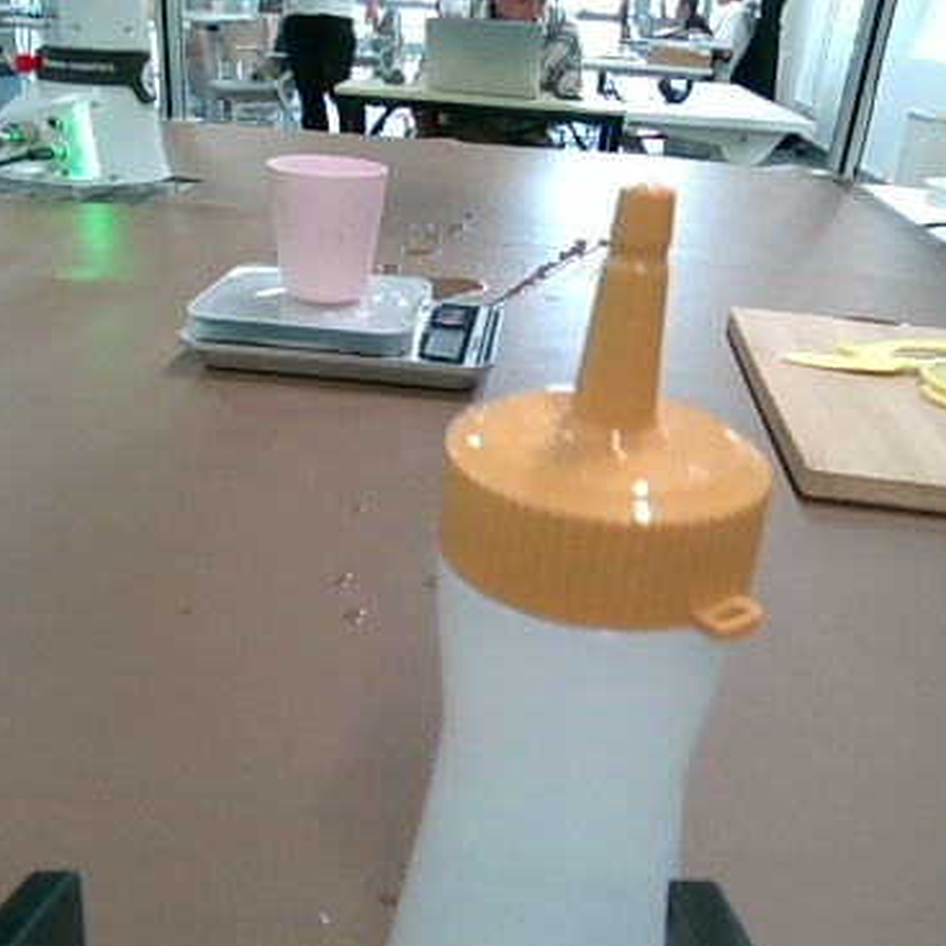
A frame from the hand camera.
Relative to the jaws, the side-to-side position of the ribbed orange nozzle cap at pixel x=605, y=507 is 3.3 cm to the right.
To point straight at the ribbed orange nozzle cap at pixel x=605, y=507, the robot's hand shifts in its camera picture up.
